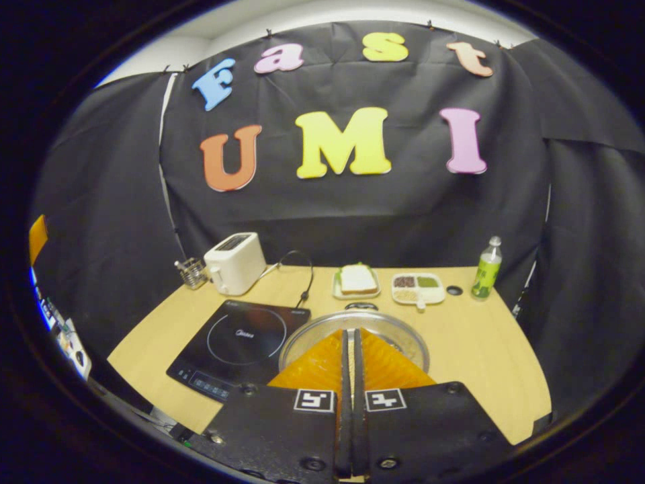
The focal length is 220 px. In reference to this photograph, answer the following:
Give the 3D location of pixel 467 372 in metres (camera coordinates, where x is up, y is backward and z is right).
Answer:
(-0.306, -0.289, 0.287)

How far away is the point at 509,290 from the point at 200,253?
1.54 m

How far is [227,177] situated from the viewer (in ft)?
2.77

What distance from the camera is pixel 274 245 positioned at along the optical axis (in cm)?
94.3

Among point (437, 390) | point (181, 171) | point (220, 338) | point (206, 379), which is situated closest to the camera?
point (437, 390)

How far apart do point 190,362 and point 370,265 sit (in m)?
0.78

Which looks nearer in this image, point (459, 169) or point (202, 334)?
point (202, 334)

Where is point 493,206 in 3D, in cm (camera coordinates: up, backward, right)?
(17.3, -67.1, 69.2)

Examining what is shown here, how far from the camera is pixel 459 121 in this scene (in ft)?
1.89

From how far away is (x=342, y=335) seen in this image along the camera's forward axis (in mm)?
129

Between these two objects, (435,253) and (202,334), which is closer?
(202,334)

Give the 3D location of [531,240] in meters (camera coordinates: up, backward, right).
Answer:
(0.014, -0.627, 0.931)

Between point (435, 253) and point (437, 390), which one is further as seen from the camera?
point (435, 253)

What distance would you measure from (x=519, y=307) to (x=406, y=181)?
0.99m

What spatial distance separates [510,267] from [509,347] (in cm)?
61.9

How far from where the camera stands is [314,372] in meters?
0.09

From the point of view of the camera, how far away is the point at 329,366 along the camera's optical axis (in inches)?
3.69

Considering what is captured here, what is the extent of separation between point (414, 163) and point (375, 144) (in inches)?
6.71

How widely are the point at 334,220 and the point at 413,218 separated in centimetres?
31.5

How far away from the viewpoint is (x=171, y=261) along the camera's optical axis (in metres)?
0.85

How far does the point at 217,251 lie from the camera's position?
66.2 cm

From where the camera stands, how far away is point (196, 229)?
3.066 ft

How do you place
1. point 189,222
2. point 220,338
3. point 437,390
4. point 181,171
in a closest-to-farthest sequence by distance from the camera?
point 437,390, point 220,338, point 181,171, point 189,222
